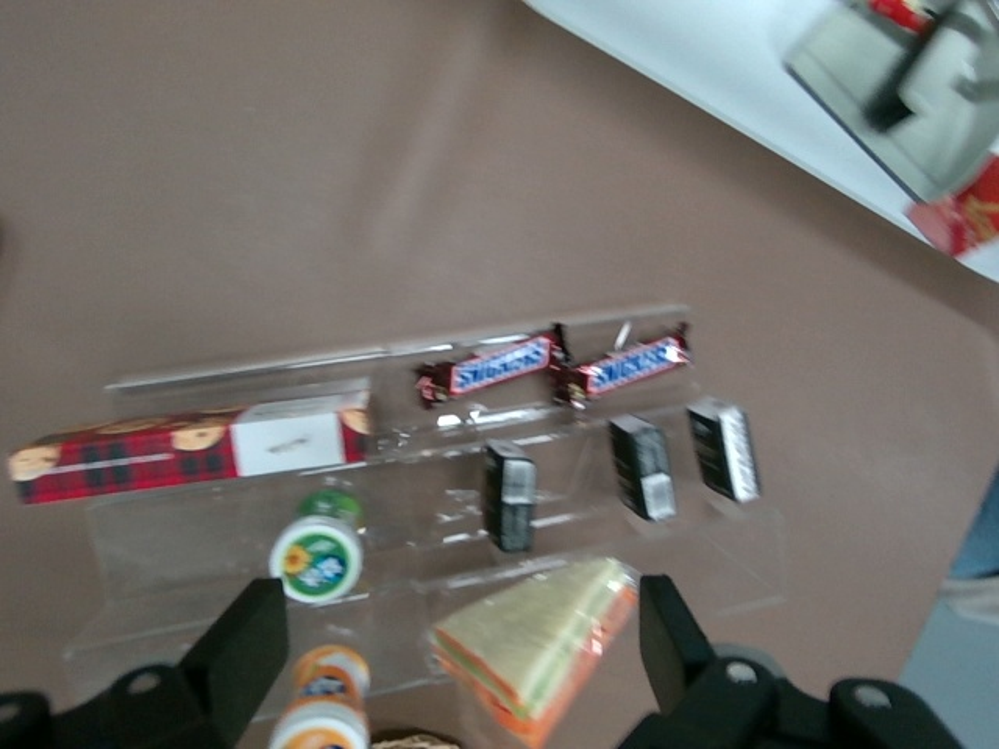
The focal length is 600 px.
How much more forward travel do the fingers need to be level with the small black box seen at (643, 476)? Measure in centimetres. A rough figure will do. Format: JSON
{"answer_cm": 30}

What's the fingertip-to-target distance if the target is the red cookie box seen at (309, 433)? Measure in centimetres. A rough figure will do. Format: JSON
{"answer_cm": 32}

With respect to the gripper, is the small black box seen at (643, 476) located on the left or on the right? Format: JSON
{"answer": "right"}

